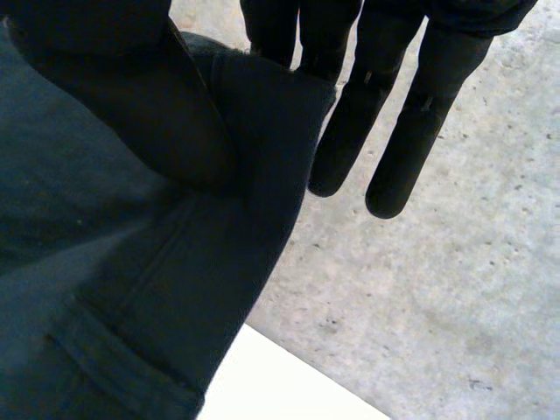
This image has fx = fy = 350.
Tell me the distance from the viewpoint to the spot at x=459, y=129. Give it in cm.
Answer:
Approximately 48.1 centimeters.
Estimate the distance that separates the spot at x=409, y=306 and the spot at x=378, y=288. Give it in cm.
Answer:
Roughly 4.9 centimeters.
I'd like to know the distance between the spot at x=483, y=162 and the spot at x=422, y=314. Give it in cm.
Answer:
Around 23.0 centimeters.
